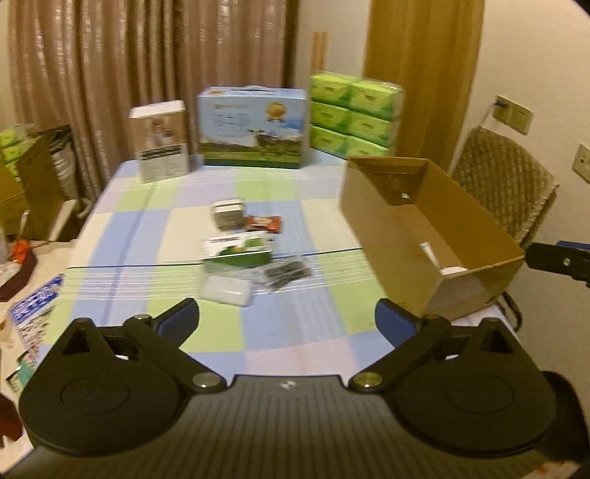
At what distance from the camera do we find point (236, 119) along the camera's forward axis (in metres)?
0.644

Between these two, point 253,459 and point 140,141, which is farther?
point 140,141

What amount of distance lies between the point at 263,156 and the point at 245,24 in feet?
3.395

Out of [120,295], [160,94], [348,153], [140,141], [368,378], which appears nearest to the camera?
[368,378]

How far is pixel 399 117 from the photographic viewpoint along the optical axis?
27.15 inches

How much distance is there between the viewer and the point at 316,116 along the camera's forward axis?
781 mm

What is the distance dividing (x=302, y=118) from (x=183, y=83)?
1023mm

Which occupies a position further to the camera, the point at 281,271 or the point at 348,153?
the point at 348,153

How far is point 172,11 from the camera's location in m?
0.974

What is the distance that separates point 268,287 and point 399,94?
59.2 centimetres

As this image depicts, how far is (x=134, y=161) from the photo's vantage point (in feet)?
2.418

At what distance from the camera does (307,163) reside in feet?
2.534

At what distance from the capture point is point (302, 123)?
654 millimetres

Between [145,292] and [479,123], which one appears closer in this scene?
[145,292]

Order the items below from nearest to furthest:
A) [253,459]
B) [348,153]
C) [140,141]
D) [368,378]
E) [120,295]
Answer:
[253,459] < [368,378] < [120,295] < [140,141] < [348,153]

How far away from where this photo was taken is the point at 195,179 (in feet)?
2.187

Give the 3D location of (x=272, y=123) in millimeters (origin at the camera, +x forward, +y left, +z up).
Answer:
(654, 40, 281)

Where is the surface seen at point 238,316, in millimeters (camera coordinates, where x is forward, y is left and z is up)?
(384, 72, -118)

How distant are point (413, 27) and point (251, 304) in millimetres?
912

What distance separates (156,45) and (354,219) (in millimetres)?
1348

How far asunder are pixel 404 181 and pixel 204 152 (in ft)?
1.695

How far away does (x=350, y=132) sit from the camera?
2.447 ft

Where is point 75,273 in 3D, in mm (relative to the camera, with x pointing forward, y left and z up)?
(401, 400, -73)
